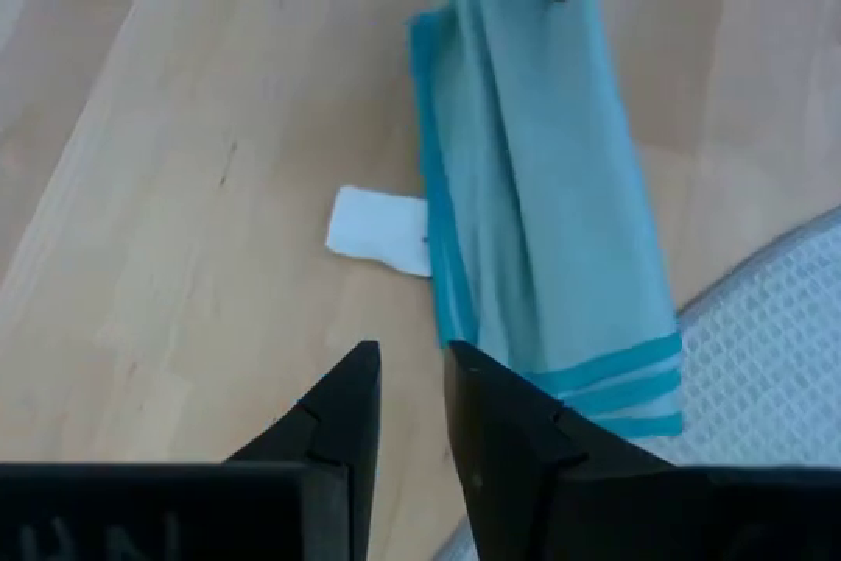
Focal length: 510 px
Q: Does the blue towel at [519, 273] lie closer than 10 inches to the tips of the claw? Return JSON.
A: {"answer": true}
